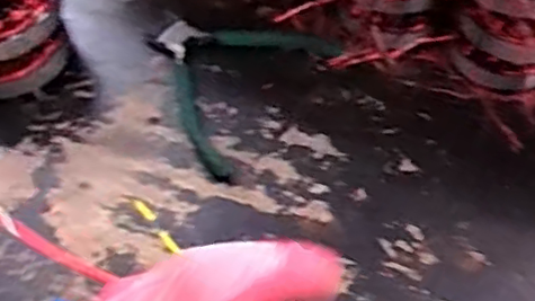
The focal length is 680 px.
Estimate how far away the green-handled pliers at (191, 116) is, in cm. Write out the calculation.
Edge pixels: (152, 48), (337, 48)
Physical size across the view: about 13.9 cm
Size in pixels = 337 - 152 = 185 px
Depth = focal length * physical size / size in pixels = 680 * 13.9 / 185 = 51.1 cm
